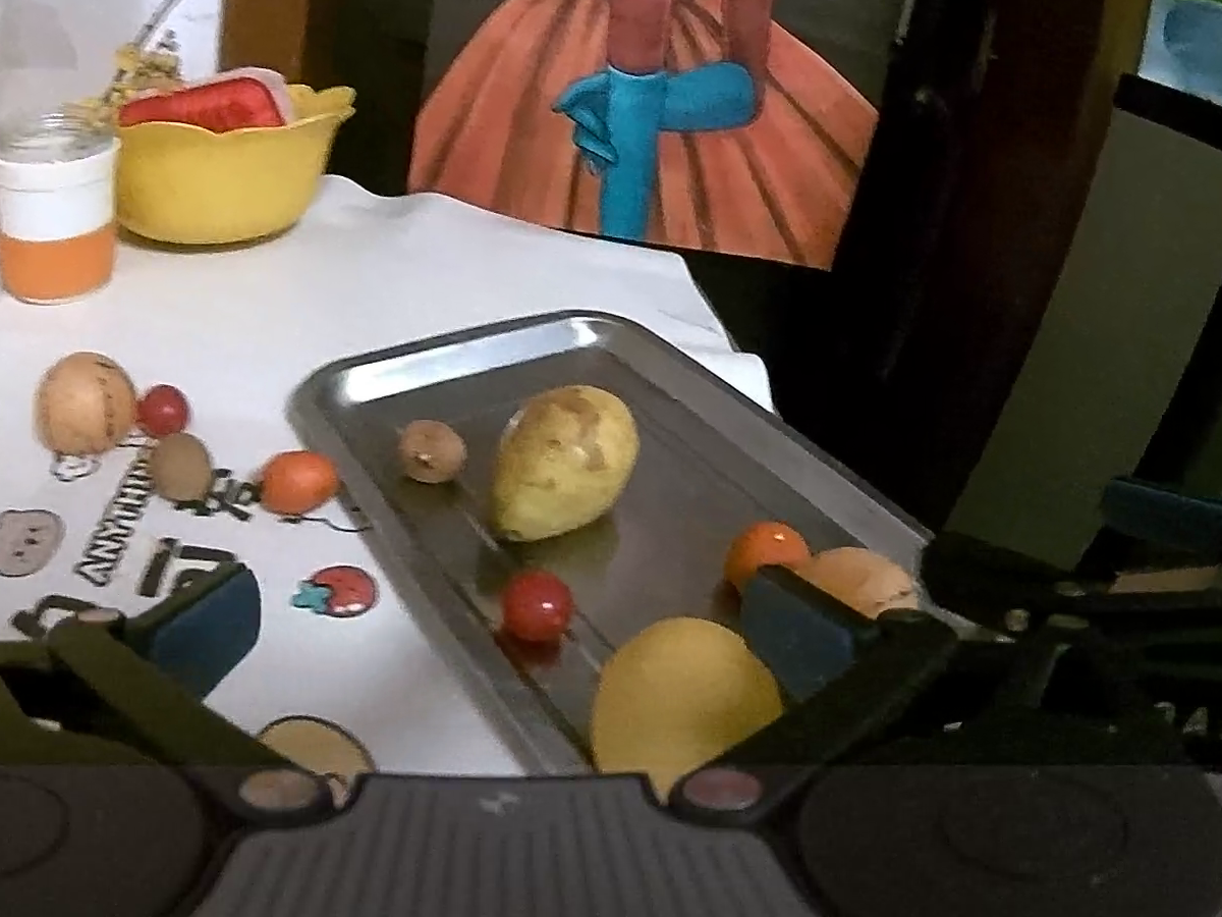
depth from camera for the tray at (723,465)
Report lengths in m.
0.35 meters

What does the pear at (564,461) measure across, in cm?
5 centimeters

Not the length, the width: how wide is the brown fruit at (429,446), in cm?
3 centimeters

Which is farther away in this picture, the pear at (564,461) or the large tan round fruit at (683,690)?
The pear

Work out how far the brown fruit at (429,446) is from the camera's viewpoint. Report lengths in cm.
31 centimeters

